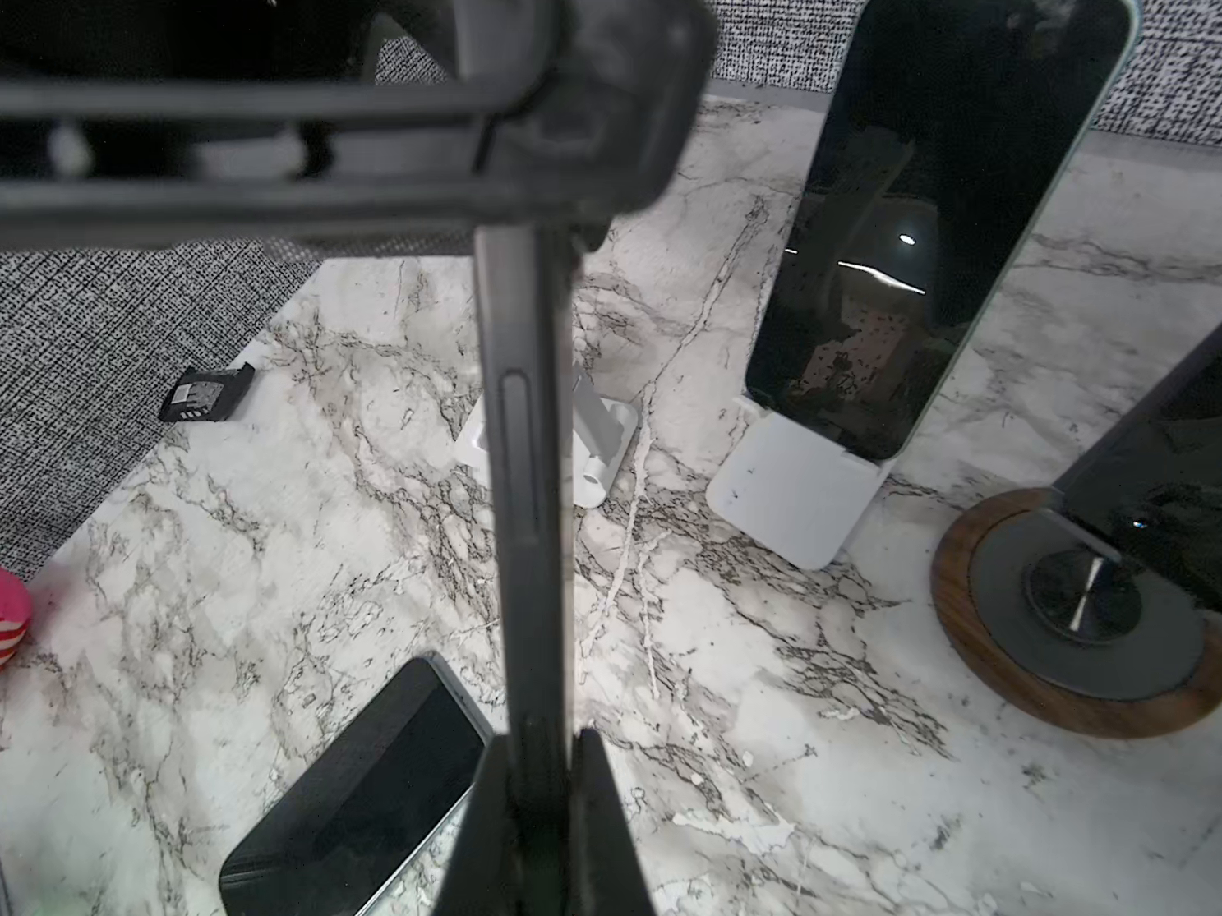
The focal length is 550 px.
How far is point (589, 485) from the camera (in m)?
0.314
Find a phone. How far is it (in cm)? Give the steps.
Location: (364, 807)
Edge pixels: (302, 775), (403, 866)
Size in the image = sqrt((403 - 302)^2 + (866 - 775)^2) = 136 px
True size ≈ 7.1 cm
Depth = focal length * true size / size in the image = 550 * 7.1 / 136 = 28.7 cm
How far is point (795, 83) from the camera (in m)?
0.442
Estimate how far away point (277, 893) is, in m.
0.270
